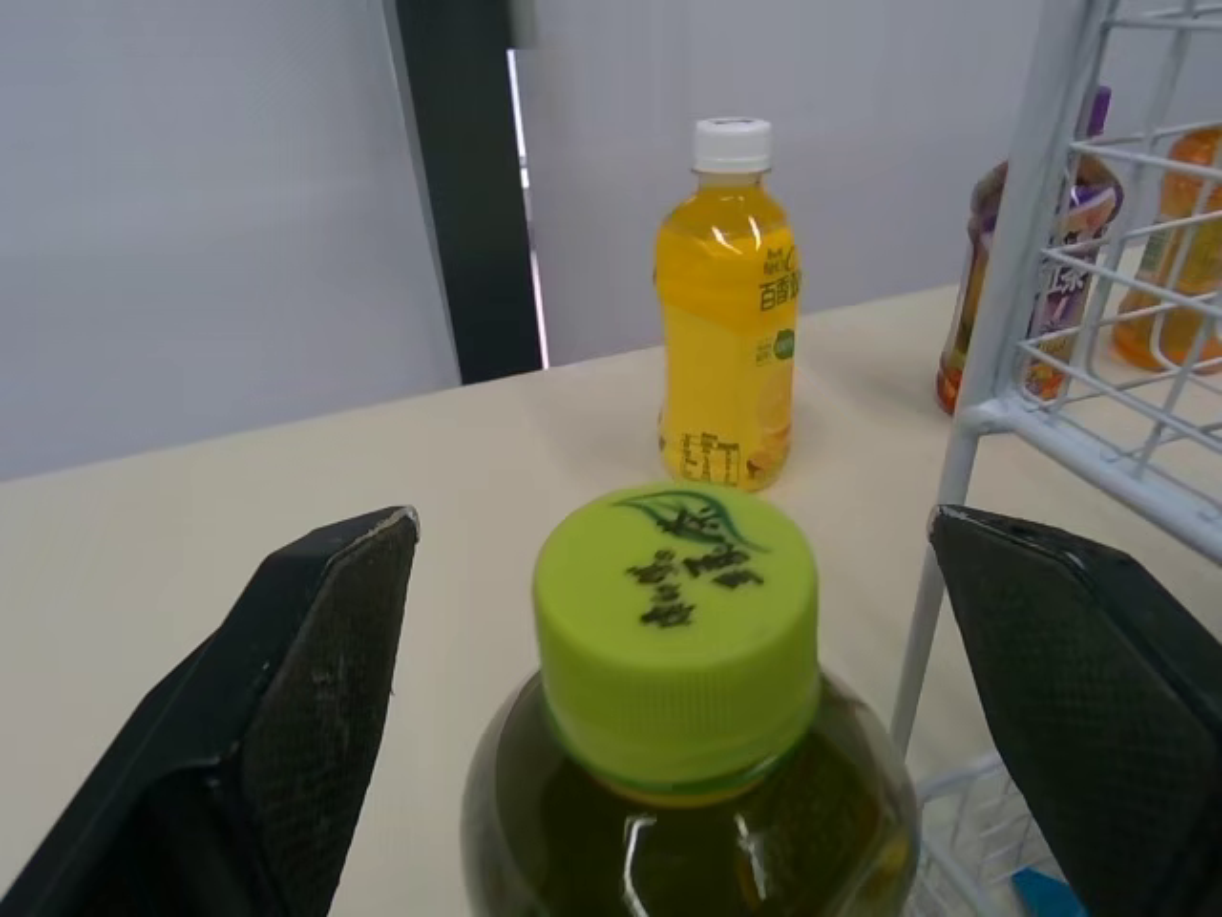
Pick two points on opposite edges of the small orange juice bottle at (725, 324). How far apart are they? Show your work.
Physical size ≈ 5.7 cm
Edge pixels: (663, 324), (795, 324)
Size in the image = 795 - 663 = 132 px
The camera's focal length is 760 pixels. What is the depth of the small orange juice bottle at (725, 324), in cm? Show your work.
Depth = focal length · physical size / size in the image = 760 · 5.7 / 132 = 32.8 cm
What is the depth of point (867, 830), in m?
0.083
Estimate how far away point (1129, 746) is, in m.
0.065
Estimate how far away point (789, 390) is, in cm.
35.3
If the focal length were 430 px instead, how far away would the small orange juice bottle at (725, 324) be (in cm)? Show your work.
Depth = focal length · physical size / size in the image = 430 · 5.7 / 132 = 18.6 cm
